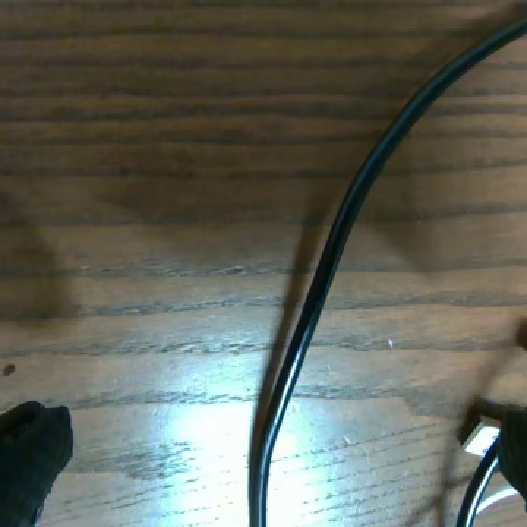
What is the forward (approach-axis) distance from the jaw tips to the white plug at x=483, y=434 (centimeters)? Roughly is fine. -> Around 4 cm
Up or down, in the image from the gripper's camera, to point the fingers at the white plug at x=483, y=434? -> Down
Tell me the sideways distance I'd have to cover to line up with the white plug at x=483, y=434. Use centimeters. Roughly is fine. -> Right: 6 cm
